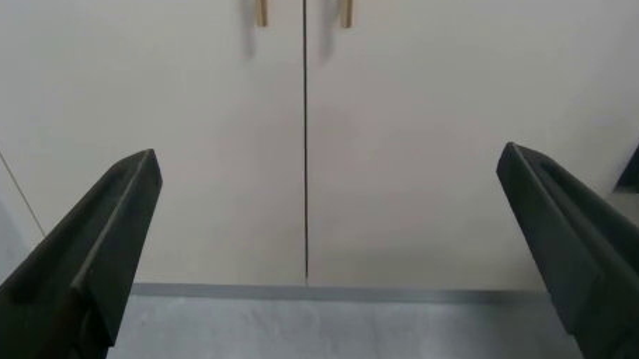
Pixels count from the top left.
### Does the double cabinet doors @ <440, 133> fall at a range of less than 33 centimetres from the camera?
no

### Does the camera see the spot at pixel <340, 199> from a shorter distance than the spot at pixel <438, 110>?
no

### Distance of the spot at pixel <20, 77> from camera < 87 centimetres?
yes

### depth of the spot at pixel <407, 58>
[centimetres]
47.7 centimetres

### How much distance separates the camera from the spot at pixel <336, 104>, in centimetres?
51.2 centimetres

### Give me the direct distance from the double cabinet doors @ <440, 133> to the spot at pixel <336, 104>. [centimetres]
12.9 centimetres

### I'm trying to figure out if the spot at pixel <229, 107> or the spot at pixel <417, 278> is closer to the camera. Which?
the spot at pixel <229, 107>

